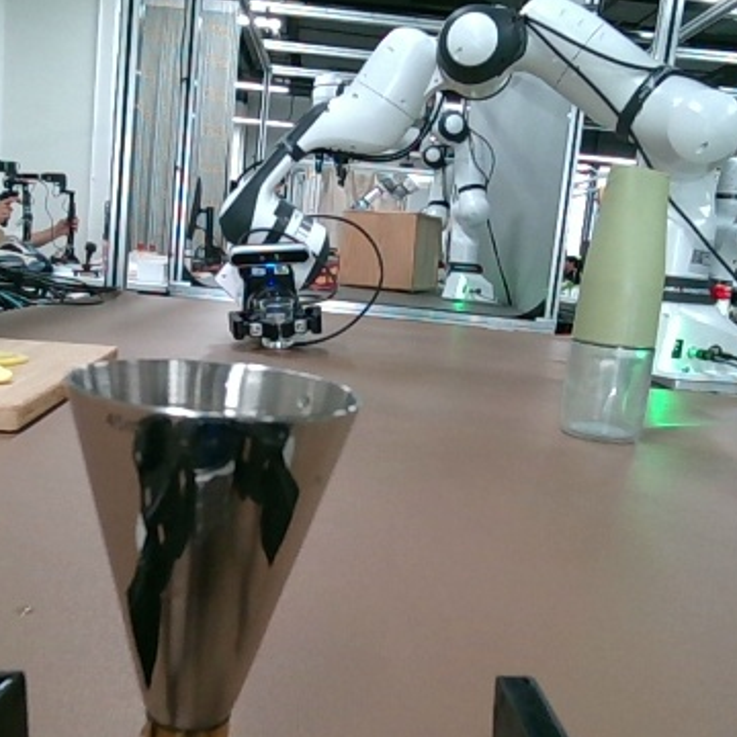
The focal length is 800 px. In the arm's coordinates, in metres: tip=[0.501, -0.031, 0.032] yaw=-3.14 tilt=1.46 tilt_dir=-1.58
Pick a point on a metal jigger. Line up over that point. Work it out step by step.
Metal jigger: at (209, 457)
Spot straight below the gripper: (264, 689)
Error right in the image ≈ -0.009 m
Error up in the image ≈ -0.042 m (measured parallel to the ground, though from here the point appears above the landing spot)
Image right, in the arm's axes = (cos(yaw), sin(yaw)) = (cos(-3.14), sin(-3.14)) = (-1.000, -0.002)
Image up, in the arm's axes = (-sin(yaw), cos(yaw)) = (0.002, -1.000)
Move = error right × image right + error up × image up = -0.009 × (-1.000, -0.002) + (-0.042) × (0.002, -1.000) = (0.009, 0.042) m
Goal = tip + move = (0.501, -0.031) + (0.009, 0.042) = (0.510, 0.011) m
Length of the move = √(0.009² + 0.042²) = 0.043 m
Already lined up (within 0.02 m)? 0.043 ≥ 0.02, so no
